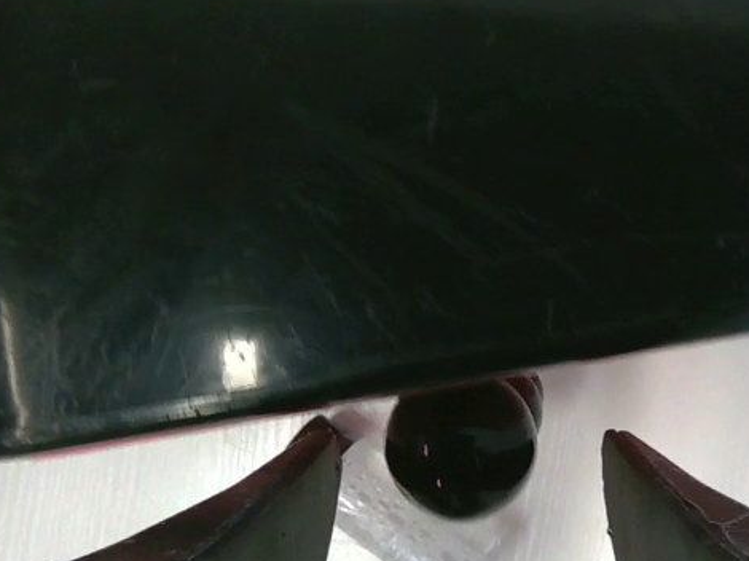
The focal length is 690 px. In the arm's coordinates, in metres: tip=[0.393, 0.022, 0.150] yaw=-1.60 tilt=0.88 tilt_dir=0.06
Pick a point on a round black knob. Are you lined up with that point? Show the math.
Round black knob: at (454, 462)
Spot straight below the gripper: (465, 444)
Offset right in the image ≈ -0.001 m
Offset up in the image ≈ -0.003 m
Image right, in the arm's axes = (cos(yaw), sin(yaw)) = (cos(-1.60), sin(-1.60)) = (-0.029, -1.000)
Image up, in the arm's axes = (-sin(yaw), cos(yaw)) = (1.000, -0.029)
Move = offset right × image right + offset up × image up = -0.001 × (-0.029, -1.000) + (-0.003) × (1.000, -0.029) = (-0.003, 0.001) m
New position = tip + move = (0.393, 0.022) + (-0.003, 0.001) = (0.390, 0.023) m
Distance to move = √((-0.003)² + 0.001²) = 0.003 m
Lined up (within 0.02 m)? 0.003 < 0.02, so yes
